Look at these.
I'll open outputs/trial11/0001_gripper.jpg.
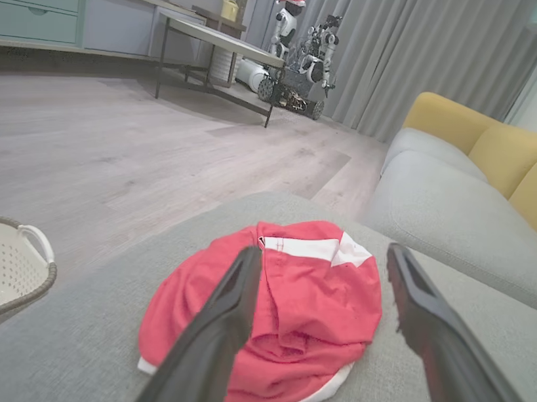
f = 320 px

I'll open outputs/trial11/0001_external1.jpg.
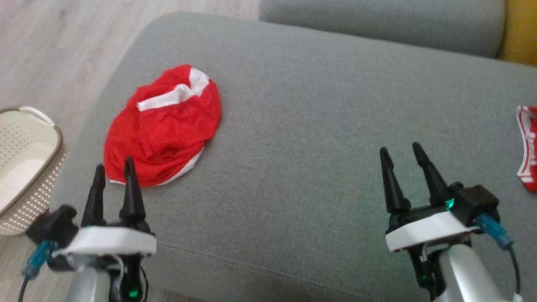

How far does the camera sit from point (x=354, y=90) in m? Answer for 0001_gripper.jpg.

3.65

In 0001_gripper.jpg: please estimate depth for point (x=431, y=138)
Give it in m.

2.28

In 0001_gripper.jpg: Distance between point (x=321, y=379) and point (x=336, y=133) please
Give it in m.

3.02

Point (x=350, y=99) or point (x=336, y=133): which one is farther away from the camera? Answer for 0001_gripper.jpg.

point (x=350, y=99)

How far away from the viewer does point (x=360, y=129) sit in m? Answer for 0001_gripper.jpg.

3.73

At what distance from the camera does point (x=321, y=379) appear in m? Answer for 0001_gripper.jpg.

0.22

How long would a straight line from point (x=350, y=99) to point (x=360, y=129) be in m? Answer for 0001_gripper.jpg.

0.37

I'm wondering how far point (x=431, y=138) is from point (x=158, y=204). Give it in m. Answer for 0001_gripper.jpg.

2.02

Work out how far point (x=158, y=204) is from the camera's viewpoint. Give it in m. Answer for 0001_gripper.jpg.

1.09

